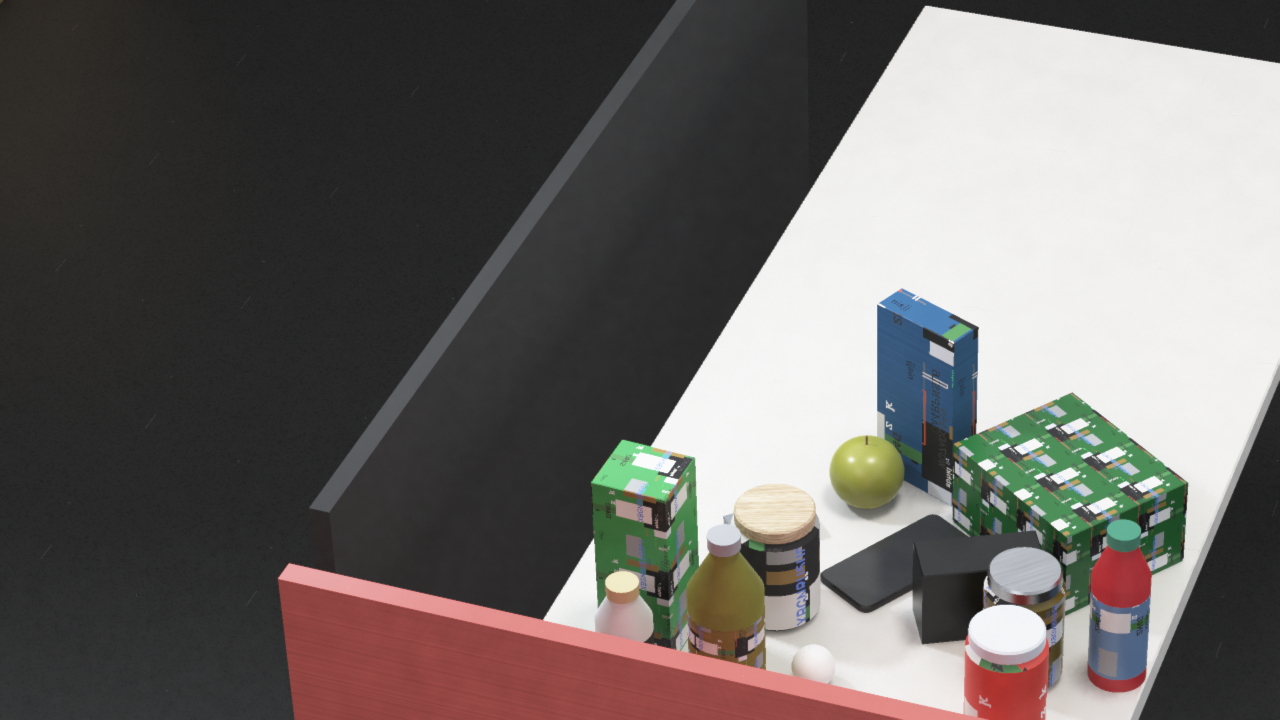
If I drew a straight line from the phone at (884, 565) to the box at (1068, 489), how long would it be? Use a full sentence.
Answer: The 3D distance between the phone at (884, 565) and the box at (1068, 489) comes to 19 cm.
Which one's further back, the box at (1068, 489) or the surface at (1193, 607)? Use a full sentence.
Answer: Looking at the box at (1068, 489) and the surface at (1193, 607), the one further back is the surface at (1193, 607).
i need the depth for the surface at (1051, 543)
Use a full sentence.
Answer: The camera is separated from the surface at (1051, 543) by 349 cm.
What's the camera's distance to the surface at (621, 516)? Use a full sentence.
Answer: The depth of the surface at (621, 516) is 340 cm.
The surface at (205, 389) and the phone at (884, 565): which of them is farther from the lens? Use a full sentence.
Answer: Of the surface at (205, 389) and the phone at (884, 565), the one farther from the camera is the surface at (205, 389).
